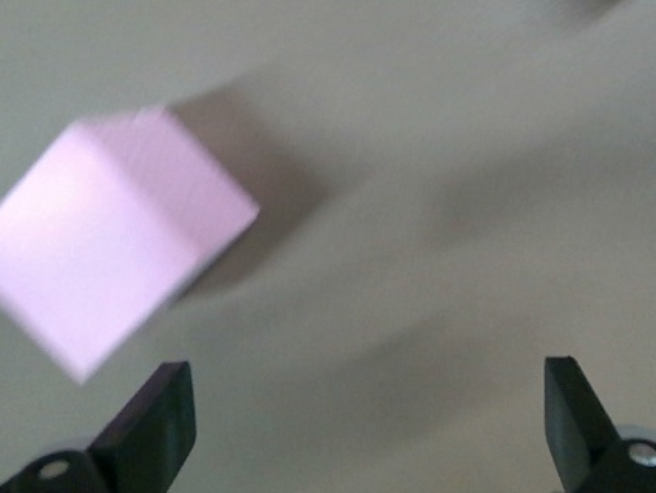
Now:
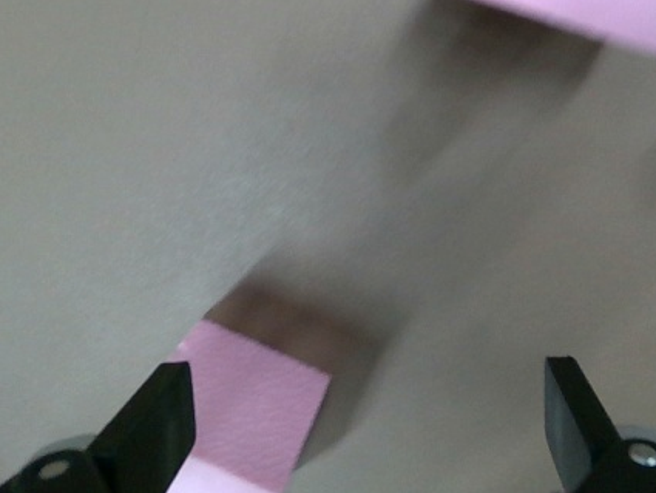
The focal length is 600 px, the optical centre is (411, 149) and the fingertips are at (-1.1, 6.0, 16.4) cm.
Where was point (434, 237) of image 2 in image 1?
[421, 105]
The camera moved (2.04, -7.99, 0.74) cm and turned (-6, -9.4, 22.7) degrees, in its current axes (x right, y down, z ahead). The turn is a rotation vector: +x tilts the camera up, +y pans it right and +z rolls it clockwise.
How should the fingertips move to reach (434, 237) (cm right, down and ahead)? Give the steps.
Same point in image 1: (421, 105)
Lens distortion: small
With the camera's turn undone = (421, 105) rotated by (6, 9.4, -22.7) degrees = (488, 21)
Parallax in y = 21 − 237 = -216 px
Pixels from centre = 21 − 149 = -128 px
Depth = (focal length × move down − pixels from centre × move ahead) / parallax = (600 × (-7.99) − (-128) × 0.74) / (-216) = (-4794 − (-94.72)) / (-216) = -4699.28 / (-216) = 21.8 cm
Right of the camera = (x − centre x) × depth / focal length = (434 − 411) × 21.8 / 600 = 0.8 cm
Down from the camera = (y − centre y) × depth / focal length = (237 − 149) × 21.8 / 600 = 3.2 cm
From the fingertips = (right, down, depth) − fingertips = (0.8, 3.2, 21.8) − (-1.1, 6.0, 16.4) = (1.9, -2.8, 5.4) cm
If I closed now, would that point be between the fingertips? no
